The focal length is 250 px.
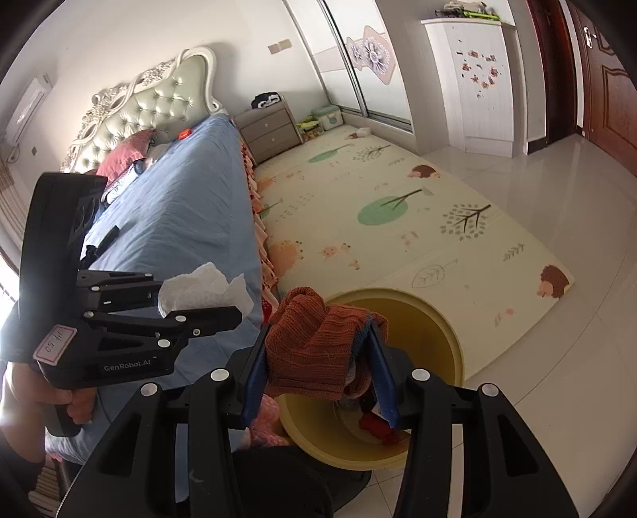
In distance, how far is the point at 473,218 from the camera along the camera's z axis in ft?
2.445

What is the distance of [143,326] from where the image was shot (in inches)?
4.32

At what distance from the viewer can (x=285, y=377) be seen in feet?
0.314

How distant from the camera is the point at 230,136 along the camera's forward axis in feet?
3.907

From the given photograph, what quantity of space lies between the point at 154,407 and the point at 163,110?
89.08 inches

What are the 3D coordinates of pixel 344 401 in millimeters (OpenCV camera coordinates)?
(66, 312, 510)

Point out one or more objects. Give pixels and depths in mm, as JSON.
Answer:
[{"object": "rust-orange knitted cloth", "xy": [315, 347], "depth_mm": 98}, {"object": "bed", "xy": [179, 207], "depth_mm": 386}]

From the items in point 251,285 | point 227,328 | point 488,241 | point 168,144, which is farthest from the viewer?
point 168,144

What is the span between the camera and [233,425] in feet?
0.196

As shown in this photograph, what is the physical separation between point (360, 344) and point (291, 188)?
1.298 metres

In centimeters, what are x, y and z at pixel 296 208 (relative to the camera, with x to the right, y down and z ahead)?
(-10.0, -28.8, 114.6)

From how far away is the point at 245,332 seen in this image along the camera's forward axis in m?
0.368

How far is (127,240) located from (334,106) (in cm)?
201.1

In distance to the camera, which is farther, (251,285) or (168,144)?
(168,144)

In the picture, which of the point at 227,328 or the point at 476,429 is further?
the point at 227,328

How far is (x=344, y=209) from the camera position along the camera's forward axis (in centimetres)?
101.2

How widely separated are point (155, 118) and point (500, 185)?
240.3 centimetres

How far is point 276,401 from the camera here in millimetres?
327
